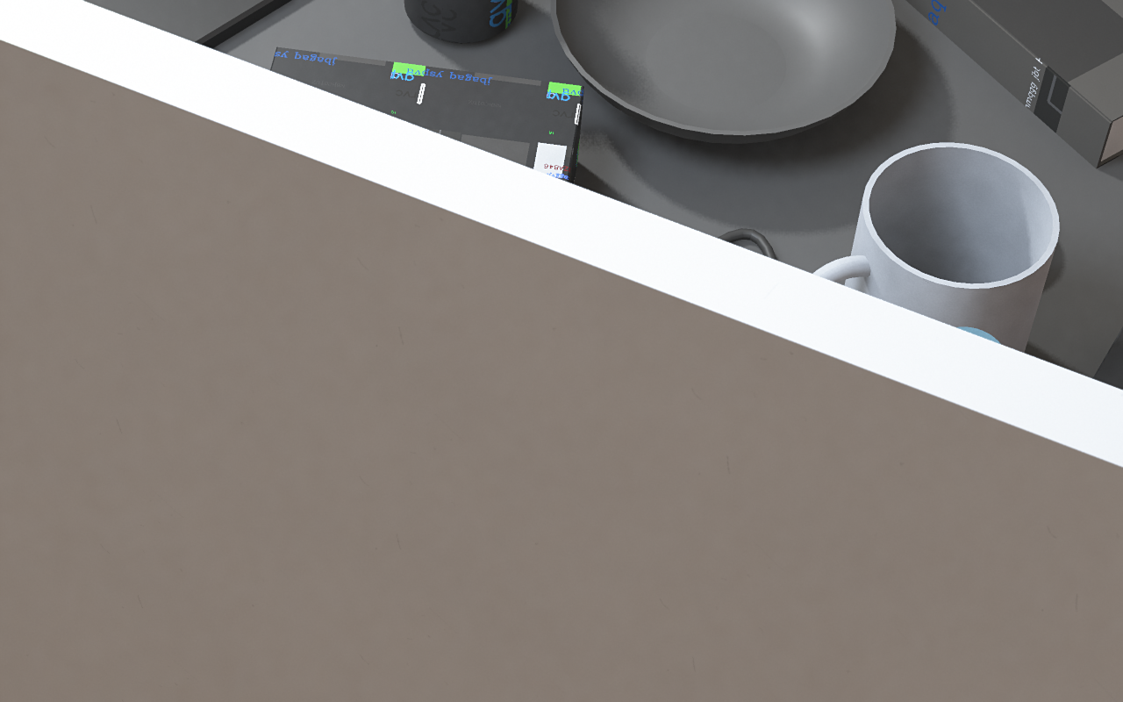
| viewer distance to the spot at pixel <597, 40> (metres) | 1.41 |
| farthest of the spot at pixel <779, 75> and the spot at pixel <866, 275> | spot at pixel <779, 75> |
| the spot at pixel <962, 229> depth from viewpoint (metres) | 1.28 |
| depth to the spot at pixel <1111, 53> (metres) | 1.39 |
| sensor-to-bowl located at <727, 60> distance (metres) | 1.42 |
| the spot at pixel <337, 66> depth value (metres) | 1.33 |
